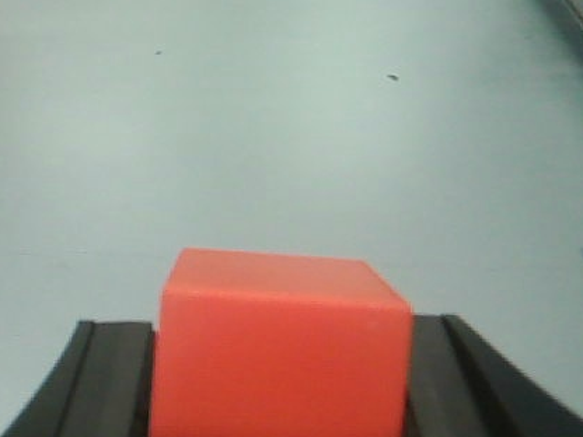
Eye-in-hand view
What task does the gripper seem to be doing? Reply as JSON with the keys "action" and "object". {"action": "grasping or holding", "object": "red block"}
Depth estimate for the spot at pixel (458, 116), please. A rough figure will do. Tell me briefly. The depth of the spot at pixel (458, 116) is 1.8m.
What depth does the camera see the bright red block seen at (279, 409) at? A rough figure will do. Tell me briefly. Measured from the camera, the bright red block seen at (279, 409) is 0.1m away.
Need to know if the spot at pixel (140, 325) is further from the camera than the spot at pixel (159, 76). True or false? False
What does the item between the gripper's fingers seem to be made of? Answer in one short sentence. It looks like smooth plastic, though painted wood is also possible.
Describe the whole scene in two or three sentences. A bright red, box-shaped object sits at the bottom of the view, between two dark gripper fingers. Behind it is a plain, pale grey-green surface with a couple of small dark specks. A dark edge or object shows in the top right corner.
